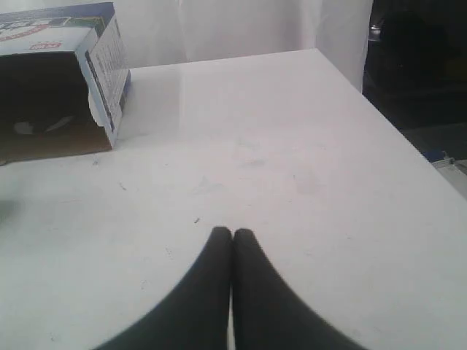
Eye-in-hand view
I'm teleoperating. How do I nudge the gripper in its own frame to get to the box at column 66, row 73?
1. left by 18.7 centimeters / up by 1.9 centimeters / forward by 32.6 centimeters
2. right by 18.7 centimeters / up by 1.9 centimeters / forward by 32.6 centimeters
1
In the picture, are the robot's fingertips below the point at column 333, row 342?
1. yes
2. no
2
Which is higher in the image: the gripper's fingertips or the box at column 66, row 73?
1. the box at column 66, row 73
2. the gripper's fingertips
1
